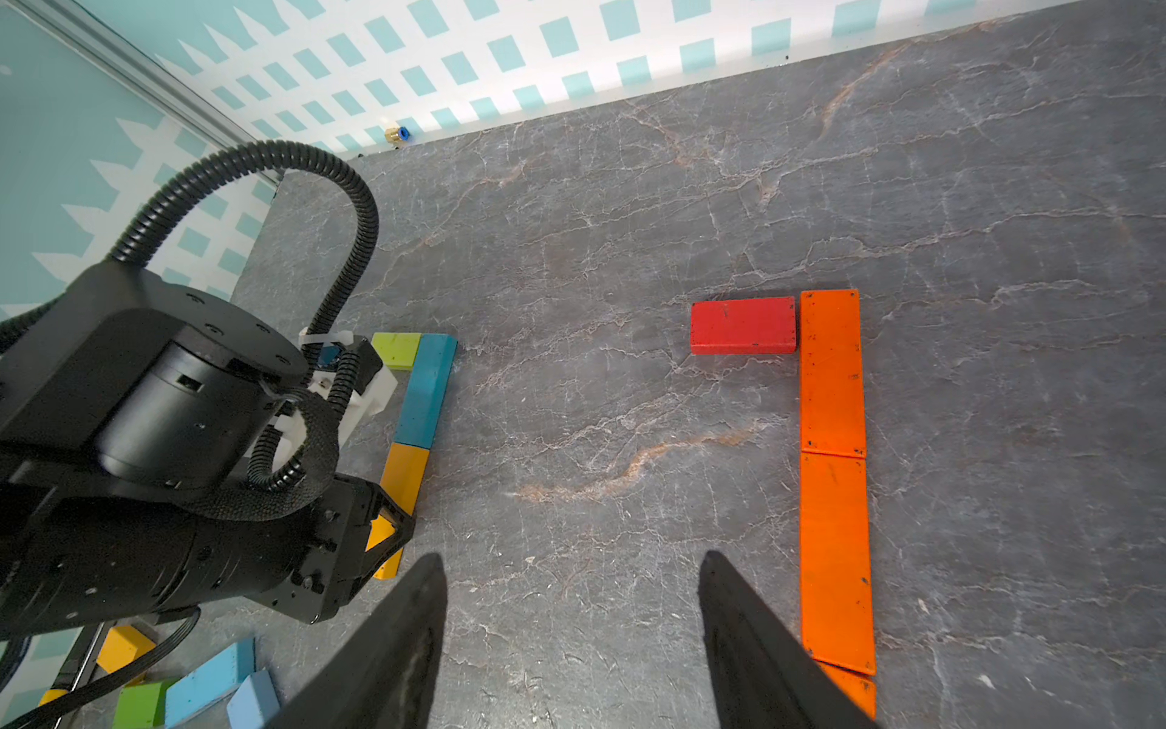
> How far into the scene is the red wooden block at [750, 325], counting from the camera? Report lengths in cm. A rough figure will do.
Close to 25cm.
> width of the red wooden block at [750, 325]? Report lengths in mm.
I'd estimate 32mm.
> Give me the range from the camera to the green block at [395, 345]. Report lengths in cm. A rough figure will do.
It's roughly 37cm from the lens.
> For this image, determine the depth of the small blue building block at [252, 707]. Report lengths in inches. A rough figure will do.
Its depth is about 12in.
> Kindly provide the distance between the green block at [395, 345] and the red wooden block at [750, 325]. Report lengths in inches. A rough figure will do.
Just about 12in.
